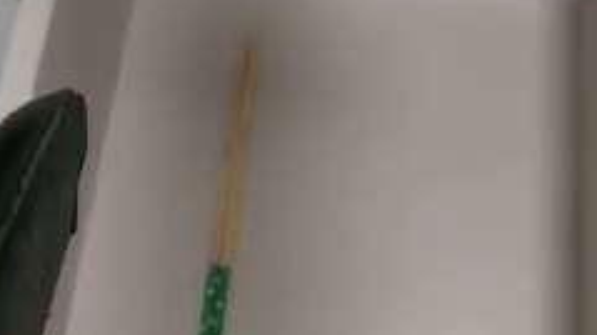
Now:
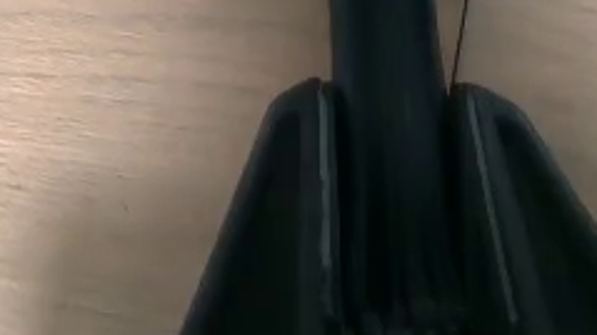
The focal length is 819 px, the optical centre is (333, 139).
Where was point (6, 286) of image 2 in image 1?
out of view
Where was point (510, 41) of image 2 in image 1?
out of view
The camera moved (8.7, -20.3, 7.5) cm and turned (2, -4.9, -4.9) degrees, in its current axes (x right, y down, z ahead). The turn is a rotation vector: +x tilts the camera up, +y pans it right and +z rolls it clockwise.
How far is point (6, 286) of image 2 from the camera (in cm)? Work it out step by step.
Match in image 1: out of view, so can't triangulate
Estimated depth ≈ 12.3 cm
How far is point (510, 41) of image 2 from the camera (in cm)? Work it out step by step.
Match in image 1: out of view, so can't triangulate
Estimated depth ≈ 14.0 cm
